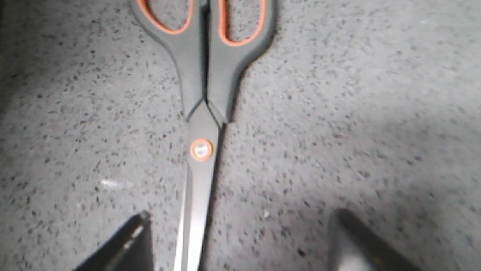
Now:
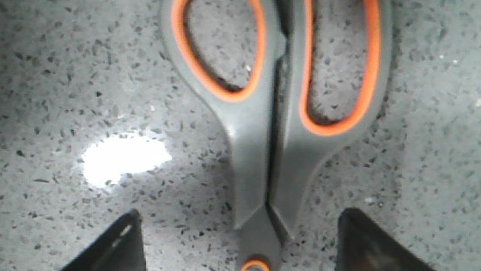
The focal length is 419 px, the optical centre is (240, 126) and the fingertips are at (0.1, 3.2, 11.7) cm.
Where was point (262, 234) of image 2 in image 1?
[202, 119]
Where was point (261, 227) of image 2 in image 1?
[202, 115]
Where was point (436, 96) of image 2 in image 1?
[313, 22]
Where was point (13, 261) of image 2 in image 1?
[29, 174]
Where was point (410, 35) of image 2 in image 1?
out of view
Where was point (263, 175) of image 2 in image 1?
[200, 79]
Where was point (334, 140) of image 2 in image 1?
[245, 48]
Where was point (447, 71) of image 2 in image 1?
[317, 6]
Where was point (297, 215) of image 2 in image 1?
[227, 103]
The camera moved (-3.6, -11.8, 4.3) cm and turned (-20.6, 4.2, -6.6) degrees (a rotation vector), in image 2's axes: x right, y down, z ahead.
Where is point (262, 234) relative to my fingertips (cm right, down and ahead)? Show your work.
Match in image 1: (202, 119)
Lens distortion: small
Corrected for the turn = (202, 119) rotated by (20.6, -4.2, 6.6) degrees = (177, -47)
Shift in y = -47 − 234 = -281 px
Pixels from centre = -47 − 126 = -173 px
Depth = (focal length × move down − pixels from centre × move ahead) / shift = (419 × (-11.8) − (-173) × 4.3) / (-281) = (-4944.2 − (-743.9)) / (-281) = -4200.3 / (-281) = 14.9 cm
Right of the camera = (x − centre x) × depth / focal length = (262 − 240) × 14.9 / 419 = 0.8 cm
Down from the camera = (y − centre y) × depth / focal length = (234 − 126) × 14.9 / 419 = 3.8 cm
From the fingertips = (right, down, depth) − fingertips = (0.8, 3.8, 14.9) − (0.1, 3.2, 11.7) = (0.7, 0.6, 3.2) cm
If I closed now, would that point be between the fingertips? no
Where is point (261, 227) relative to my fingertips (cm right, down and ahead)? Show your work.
Match in image 1: (202, 115)
Lens distortion: small
Corrected for the turn = (202, 115) rotated by (20.6, -4.2, 6.6) degrees = (177, -52)
Shift in y = -52 − 227 = -279 px
Pixels from centre = -52 − 126 = -178 px
Depth = (focal length × move down − pixels from centre × move ahead) / shift = (419 × (-11.8) − (-178) × 4.3) / (-279) = (-4944.2 − (-765.4)) / (-279) = -4178.8 / (-279) = 15.0 cm
Right of the camera = (x − centre x) × depth / focal length = (261 − 240) × 15.0 / 419 = 0.8 cm
Down from the camera = (y − centre y) × depth / focal length = (227 − 126) × 15.0 / 419 = 3.6 cm
From the fingertips = (right, down, depth) − fingertips = (0.8, 3.6, 15.0) − (0.1, 3.2, 11.7) = (0.7, 0.4, 3.3) cm
If I closed now, would that point be between the fingertips? no
